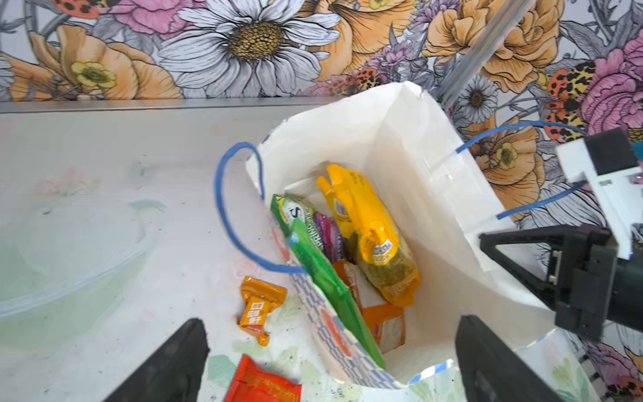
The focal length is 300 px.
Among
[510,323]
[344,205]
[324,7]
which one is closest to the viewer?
[510,323]

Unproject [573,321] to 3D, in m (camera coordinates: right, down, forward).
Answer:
(0.194, 0.085, 0.232)

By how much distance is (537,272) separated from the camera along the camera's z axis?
0.279 metres

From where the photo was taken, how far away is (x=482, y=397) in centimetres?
9.2

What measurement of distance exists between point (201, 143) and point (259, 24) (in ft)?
0.772

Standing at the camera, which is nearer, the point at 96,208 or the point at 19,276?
the point at 19,276

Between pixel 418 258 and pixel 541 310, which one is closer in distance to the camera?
pixel 541 310

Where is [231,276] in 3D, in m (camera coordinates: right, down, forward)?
(-0.138, 0.104, 0.486)

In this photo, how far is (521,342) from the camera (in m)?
0.277

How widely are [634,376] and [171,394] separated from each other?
2.774 feet

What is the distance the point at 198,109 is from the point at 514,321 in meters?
0.606

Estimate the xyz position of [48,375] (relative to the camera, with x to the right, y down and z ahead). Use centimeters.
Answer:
(-32.0, 18.7, 39.0)

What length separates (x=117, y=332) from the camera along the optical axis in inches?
16.64

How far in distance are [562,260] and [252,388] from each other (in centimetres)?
37.7

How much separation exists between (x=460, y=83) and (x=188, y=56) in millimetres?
698

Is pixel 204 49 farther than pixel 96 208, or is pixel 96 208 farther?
pixel 204 49

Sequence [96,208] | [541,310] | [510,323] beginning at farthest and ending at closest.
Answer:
1. [96,208]
2. [510,323]
3. [541,310]

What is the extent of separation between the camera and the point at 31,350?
395 millimetres

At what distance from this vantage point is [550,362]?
56.4 centimetres

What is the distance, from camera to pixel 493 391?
0.084 m

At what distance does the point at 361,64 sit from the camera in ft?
2.219

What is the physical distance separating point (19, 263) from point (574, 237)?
2.089ft

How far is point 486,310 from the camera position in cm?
33.3
